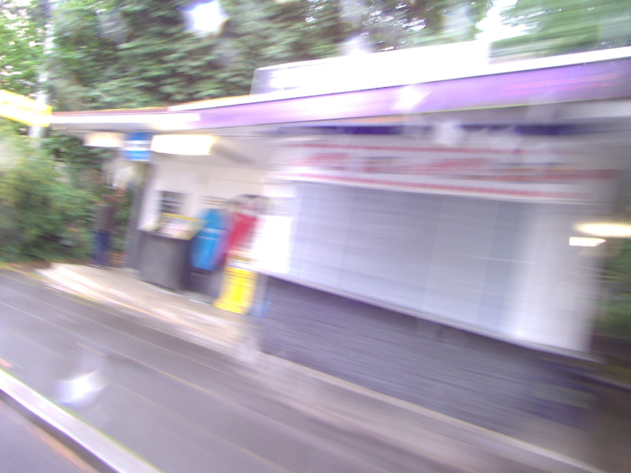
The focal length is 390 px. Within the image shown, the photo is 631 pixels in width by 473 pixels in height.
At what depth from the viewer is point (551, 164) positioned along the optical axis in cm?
363

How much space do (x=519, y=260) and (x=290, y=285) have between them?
263cm

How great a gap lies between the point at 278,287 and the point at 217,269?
3.07m

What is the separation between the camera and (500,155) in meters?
3.85

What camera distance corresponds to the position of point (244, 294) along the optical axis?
7.45 meters

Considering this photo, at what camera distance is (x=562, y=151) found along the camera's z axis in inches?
124

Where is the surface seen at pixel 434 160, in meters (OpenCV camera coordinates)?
(1.28, -0.79, 4.23)

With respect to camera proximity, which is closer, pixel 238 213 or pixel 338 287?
pixel 338 287

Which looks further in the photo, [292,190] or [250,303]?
[250,303]

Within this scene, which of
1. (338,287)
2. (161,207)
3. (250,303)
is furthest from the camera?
(161,207)

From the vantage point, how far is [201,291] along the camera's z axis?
837 cm

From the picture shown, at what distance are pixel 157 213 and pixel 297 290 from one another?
6013 mm

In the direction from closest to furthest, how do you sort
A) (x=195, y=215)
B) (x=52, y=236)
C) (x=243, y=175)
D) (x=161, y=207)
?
(x=243, y=175), (x=195, y=215), (x=161, y=207), (x=52, y=236)

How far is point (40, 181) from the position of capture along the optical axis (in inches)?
389

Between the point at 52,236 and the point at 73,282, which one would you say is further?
the point at 52,236

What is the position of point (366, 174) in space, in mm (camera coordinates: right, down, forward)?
(603, -696, 4603)

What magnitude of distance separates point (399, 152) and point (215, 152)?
3531 mm

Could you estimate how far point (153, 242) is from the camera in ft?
27.2

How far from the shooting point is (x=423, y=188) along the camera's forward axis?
4205 mm

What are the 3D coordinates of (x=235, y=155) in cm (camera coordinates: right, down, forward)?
(-145, -141, 706)

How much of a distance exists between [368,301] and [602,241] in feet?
17.1

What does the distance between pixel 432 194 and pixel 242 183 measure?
4912 mm

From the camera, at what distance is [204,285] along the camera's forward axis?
27.5 feet
